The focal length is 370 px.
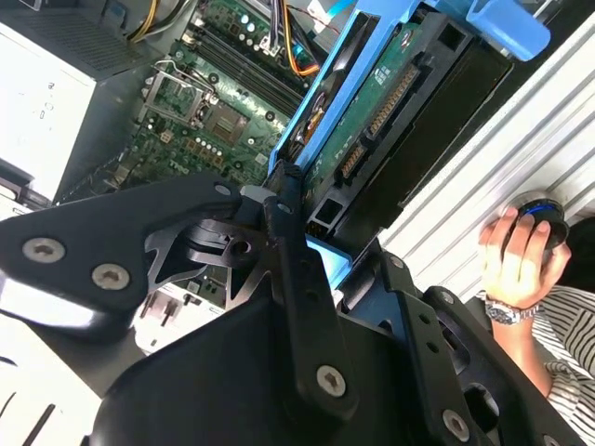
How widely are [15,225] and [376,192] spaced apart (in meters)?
0.093

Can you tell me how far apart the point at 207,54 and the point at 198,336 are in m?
0.389

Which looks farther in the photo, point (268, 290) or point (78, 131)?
point (78, 131)

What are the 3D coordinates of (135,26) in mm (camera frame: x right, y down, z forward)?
(-174, -211, 396)

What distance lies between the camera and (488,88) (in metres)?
0.101

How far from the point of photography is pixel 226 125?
437mm

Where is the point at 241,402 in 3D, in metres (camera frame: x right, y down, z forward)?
(-0.009, 0.030, 0.061)

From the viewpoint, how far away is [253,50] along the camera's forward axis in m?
0.385

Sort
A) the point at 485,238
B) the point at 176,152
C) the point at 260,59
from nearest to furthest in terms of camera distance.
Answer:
the point at 260,59
the point at 176,152
the point at 485,238

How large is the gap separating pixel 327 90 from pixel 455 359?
0.121 metres

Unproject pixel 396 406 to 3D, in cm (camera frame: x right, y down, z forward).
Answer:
(2.0, 3.7, 7.3)

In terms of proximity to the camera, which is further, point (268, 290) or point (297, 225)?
point (297, 225)

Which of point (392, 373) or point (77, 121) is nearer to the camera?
point (392, 373)

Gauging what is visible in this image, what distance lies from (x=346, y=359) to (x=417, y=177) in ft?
0.218

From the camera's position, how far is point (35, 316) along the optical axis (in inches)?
2.43

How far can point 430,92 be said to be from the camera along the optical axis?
0.103 meters

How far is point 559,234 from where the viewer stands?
1.489ft

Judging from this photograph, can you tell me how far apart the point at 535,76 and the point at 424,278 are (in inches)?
11.93

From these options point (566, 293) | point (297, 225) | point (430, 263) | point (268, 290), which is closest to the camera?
point (268, 290)

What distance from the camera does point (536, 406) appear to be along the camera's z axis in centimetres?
8.5

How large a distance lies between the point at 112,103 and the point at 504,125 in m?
0.434

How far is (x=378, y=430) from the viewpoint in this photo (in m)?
0.067

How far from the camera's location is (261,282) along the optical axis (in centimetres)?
9.4
